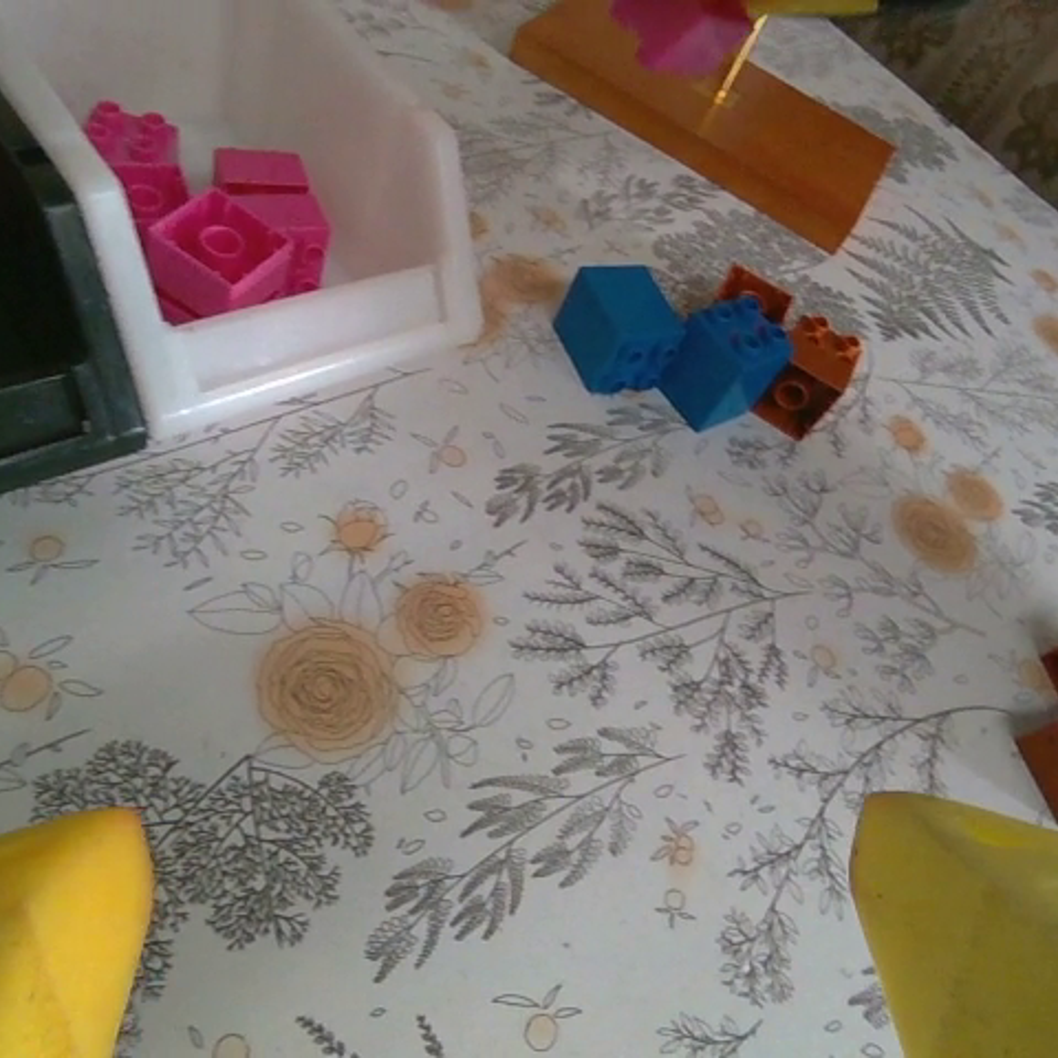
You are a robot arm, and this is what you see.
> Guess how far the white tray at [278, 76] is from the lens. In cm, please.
Close to 32.3 cm.
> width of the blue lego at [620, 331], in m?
Close to 0.043 m.
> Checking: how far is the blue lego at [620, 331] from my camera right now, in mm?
The camera is 324 mm from the blue lego at [620, 331].
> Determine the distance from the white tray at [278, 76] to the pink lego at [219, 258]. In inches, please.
It comes to 4.4 in.
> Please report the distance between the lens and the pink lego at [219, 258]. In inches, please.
It's roughly 10.2 in from the lens.
